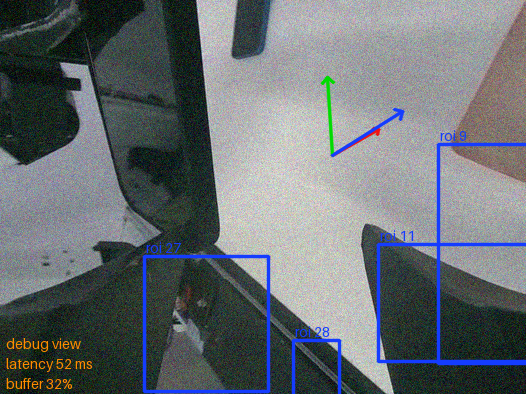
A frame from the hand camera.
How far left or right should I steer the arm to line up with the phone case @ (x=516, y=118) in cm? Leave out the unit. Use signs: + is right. 17.2
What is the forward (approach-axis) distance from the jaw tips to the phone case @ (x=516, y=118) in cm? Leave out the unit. 11.4
